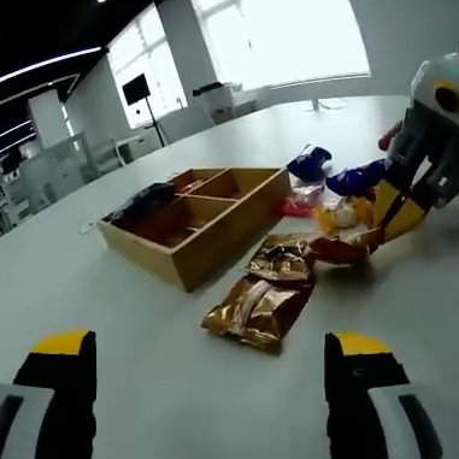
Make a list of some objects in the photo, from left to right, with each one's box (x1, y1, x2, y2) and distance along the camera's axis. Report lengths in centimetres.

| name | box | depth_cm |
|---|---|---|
| white chair | [5, 198, 33, 228] | 221.6 |
| white chair | [92, 139, 125, 176] | 309.5 |
| wooden compartment box | [99, 169, 290, 292] | 30.6 |
| blue snack packet | [105, 182, 177, 230] | 30.8 |
| white chair | [160, 105, 216, 143] | 171.9 |
| brown snack packet | [201, 276, 312, 354] | 16.6 |
| brown snack packet | [246, 233, 313, 281] | 21.9 |
| blue snack packet | [287, 145, 333, 182] | 35.8 |
| brown snack packet | [307, 236, 369, 265] | 17.4 |
| blue snack packet | [326, 159, 386, 196] | 26.0 |
| brown snack packet | [347, 226, 384, 254] | 16.5 |

